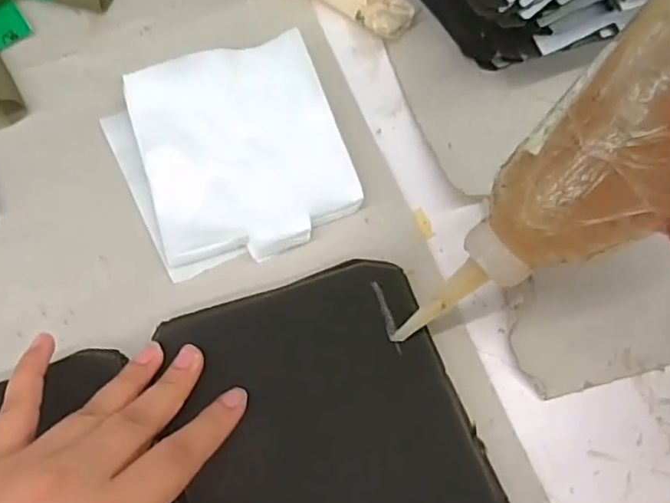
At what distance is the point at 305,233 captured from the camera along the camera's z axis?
308mm

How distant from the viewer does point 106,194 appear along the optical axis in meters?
0.325

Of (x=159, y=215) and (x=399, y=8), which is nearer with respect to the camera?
(x=159, y=215)

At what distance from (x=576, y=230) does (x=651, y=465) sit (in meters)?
0.132

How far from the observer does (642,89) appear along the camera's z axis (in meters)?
0.199

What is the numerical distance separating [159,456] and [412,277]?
5.98 inches

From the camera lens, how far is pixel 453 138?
339 mm

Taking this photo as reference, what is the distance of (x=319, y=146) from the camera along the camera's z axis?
0.326 m

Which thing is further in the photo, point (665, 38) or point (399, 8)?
point (399, 8)

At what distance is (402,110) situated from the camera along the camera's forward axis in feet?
1.155

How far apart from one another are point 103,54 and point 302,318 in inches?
8.40

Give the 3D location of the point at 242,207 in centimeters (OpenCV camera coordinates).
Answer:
(-4.9, -2.3, 30.9)

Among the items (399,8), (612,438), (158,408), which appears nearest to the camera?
(158,408)

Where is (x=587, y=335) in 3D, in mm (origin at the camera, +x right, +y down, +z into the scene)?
(126, 43, 299)

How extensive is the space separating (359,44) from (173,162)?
140 millimetres

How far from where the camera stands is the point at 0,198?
1.057ft

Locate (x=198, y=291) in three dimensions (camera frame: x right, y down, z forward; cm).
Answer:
(-7.1, 2.1, 30.2)

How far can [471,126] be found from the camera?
1.119 feet

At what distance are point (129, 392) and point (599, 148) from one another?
213 mm

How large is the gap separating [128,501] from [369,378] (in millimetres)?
119

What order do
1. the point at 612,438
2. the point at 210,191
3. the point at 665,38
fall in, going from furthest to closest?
the point at 210,191 → the point at 612,438 → the point at 665,38

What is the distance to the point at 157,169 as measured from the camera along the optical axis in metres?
0.320

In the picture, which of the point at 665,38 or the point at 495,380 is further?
the point at 495,380
